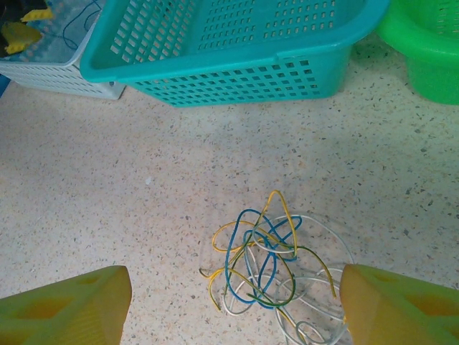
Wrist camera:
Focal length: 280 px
The in-plane displacement between the gripper axis and the green basket at pixel <421, 28> amounts to 10 centimetres to the right and 8 centimetres up.
The in-plane displacement between the gripper axis and the teal basket at pixel <284, 47> amounts to 3 centimetres to the right and 7 centimetres up.
The along-axis distance from the fingertips to the green basket at pixel <421, 28> works out to 11 centimetres.
The along-axis distance from the fingertips to the teal basket at pixel <284, 47> works out to 12 centimetres.
